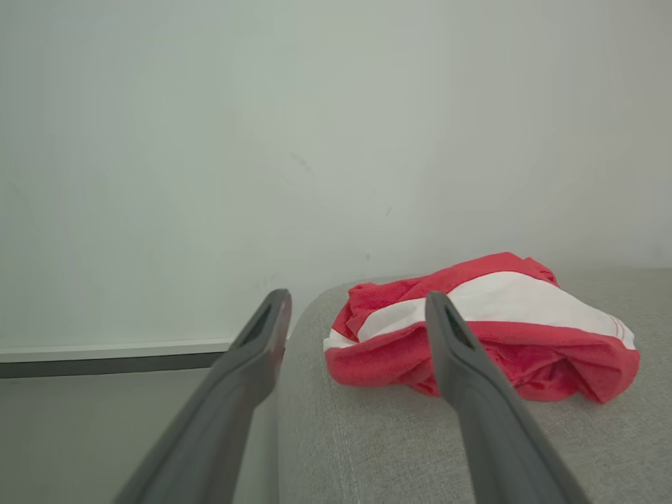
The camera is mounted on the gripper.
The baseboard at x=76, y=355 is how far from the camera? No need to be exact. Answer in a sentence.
The camera is 652 millimetres from the baseboard at x=76, y=355.
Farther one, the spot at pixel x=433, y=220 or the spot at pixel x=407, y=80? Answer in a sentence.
The spot at pixel x=433, y=220 lies farther out.
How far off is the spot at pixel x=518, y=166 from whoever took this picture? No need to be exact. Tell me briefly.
Estimated at 635 millimetres.
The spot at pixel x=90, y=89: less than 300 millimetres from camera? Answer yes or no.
No.
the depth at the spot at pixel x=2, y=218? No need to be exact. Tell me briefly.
549 millimetres or so.
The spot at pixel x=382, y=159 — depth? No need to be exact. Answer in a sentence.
It's about 600 millimetres away.
